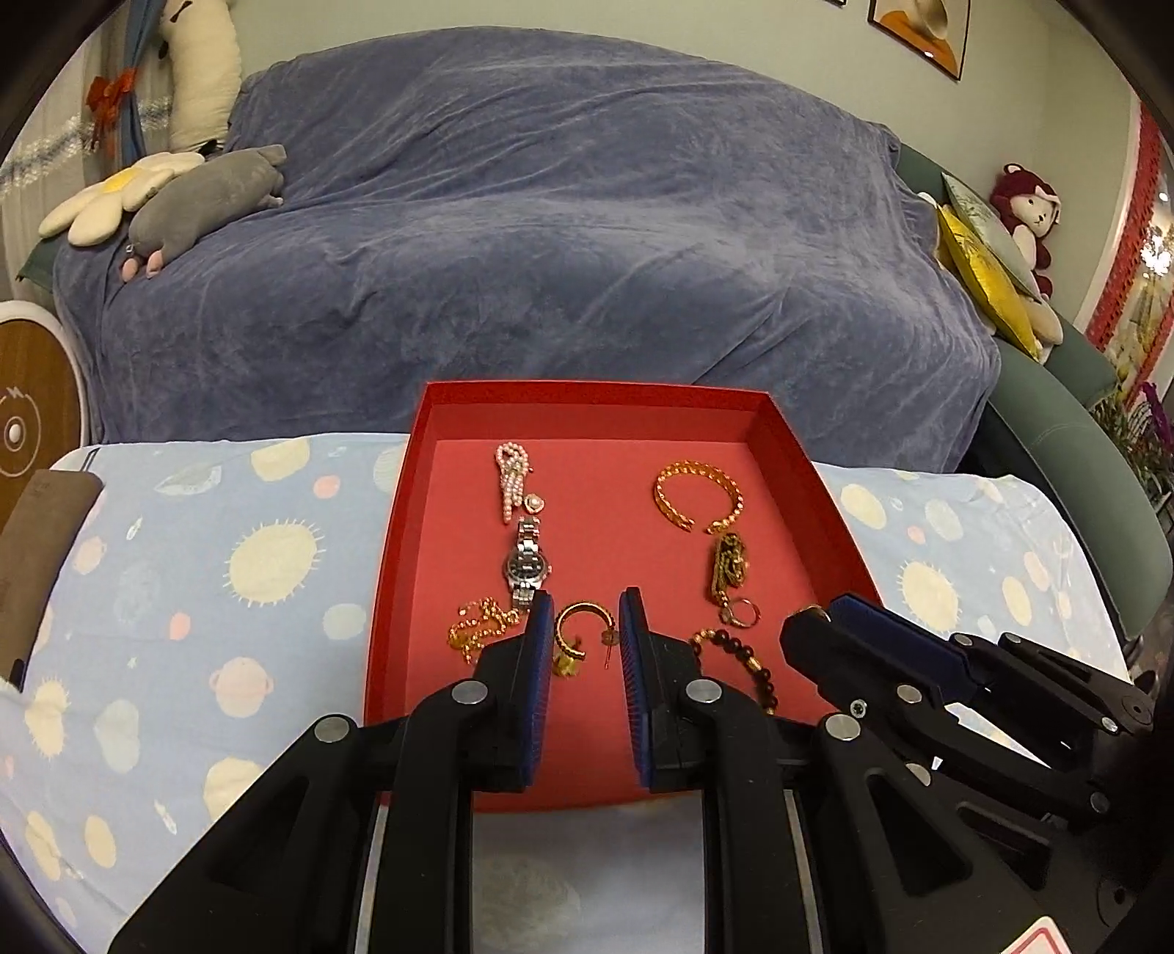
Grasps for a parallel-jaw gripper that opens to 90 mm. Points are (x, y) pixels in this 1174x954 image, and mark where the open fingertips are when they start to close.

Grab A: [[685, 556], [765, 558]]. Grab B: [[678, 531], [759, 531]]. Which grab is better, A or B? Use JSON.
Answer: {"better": "A", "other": "slips"}

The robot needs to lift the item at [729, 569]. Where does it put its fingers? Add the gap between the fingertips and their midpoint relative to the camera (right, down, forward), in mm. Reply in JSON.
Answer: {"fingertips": [[683, 568], [770, 571]], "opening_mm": 58, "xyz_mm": [82, 45, 257]}

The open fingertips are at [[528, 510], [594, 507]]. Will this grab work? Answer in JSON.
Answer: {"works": false, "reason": "misses"}

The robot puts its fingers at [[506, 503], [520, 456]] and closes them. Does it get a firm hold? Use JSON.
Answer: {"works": false, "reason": "too_narrow"}

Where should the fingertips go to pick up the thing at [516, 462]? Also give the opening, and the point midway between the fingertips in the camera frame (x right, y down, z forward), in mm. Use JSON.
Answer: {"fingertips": [[481, 479], [545, 478]], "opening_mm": 41, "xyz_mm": [-48, -9, 284]}

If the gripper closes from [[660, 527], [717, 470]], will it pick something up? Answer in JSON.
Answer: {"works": true}

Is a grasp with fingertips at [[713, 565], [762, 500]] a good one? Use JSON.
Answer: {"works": false, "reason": "slips"}

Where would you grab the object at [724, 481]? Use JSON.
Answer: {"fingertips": [[655, 469], [743, 528]]}

